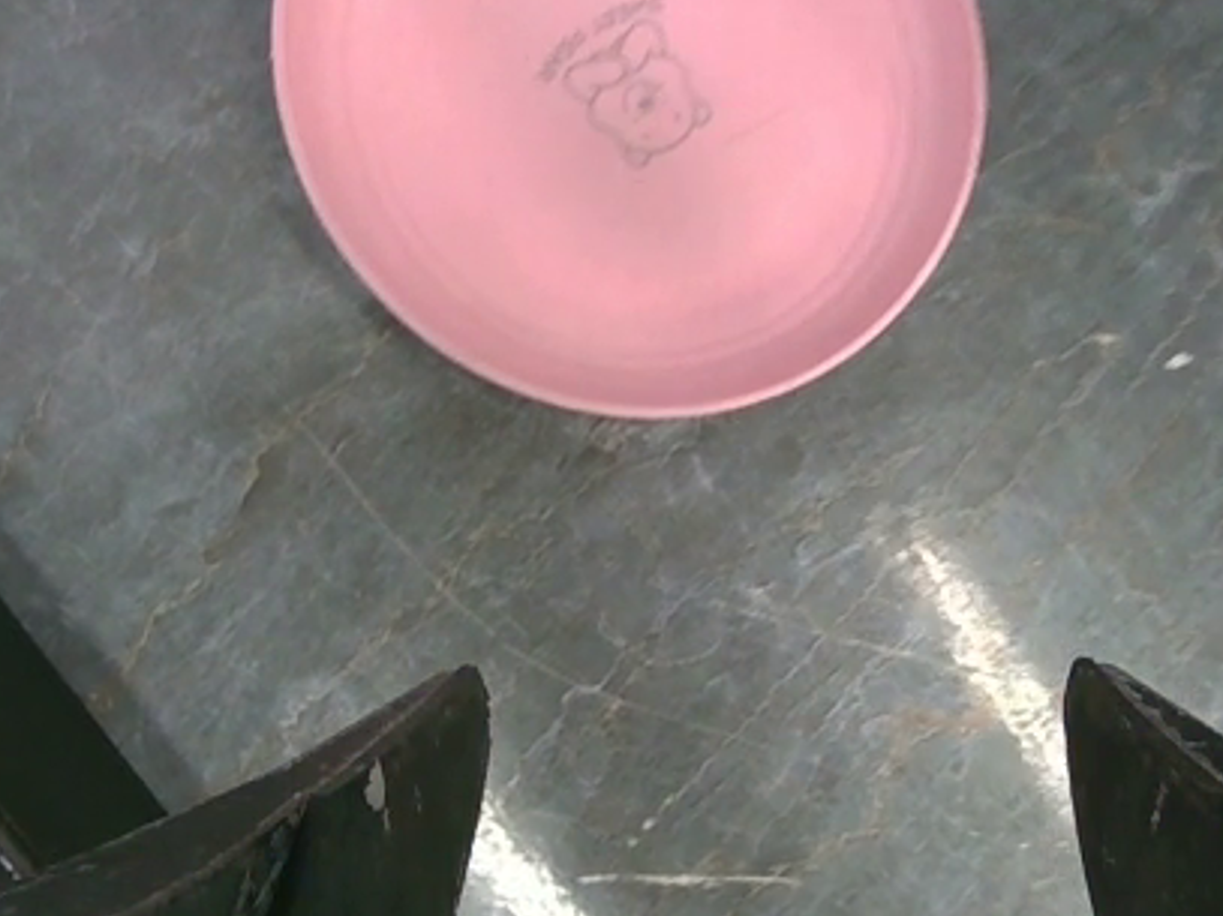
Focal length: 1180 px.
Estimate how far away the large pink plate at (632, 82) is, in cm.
33.0
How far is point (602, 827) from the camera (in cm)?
35.6
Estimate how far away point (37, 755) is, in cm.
28.6
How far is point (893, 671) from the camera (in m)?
0.374
